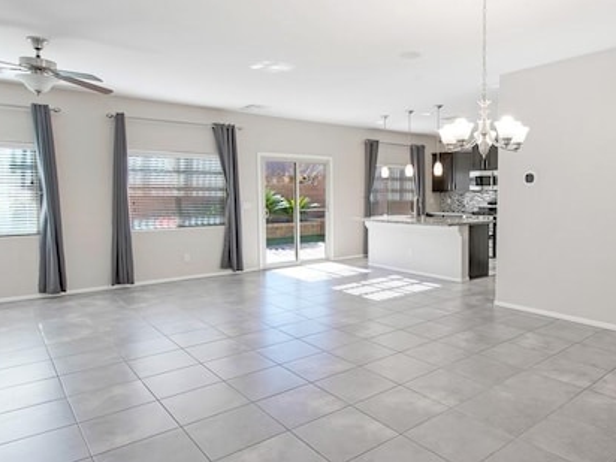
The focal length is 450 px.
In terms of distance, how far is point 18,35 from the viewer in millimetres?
4149

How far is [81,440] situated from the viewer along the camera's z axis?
2.78 m

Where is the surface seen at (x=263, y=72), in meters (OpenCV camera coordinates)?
(-0.47, -1.80, 5.13)

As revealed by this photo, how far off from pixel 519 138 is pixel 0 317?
5695 mm

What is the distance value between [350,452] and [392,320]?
2.47 m

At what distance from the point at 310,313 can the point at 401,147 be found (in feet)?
19.5

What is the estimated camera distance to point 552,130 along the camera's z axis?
4421 mm

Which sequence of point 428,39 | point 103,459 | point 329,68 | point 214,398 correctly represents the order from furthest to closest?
point 329,68
point 428,39
point 214,398
point 103,459

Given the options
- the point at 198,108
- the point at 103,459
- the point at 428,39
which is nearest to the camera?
the point at 103,459

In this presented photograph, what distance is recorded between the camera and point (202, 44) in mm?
4239

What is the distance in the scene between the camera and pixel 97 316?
543 cm

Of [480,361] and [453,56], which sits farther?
[453,56]

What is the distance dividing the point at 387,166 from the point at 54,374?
756 cm

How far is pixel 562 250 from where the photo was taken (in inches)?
175

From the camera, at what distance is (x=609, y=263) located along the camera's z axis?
4077mm

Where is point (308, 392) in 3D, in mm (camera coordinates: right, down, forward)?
(23, 1129, 3184)

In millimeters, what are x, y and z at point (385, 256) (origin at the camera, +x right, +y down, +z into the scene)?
(1453, 464, 8149)

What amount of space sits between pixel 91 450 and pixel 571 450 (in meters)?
2.62

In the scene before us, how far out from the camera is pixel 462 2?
9.90 ft

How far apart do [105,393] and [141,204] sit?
420 cm

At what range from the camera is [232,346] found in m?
4.24

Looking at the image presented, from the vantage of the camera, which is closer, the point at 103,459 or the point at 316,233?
the point at 103,459
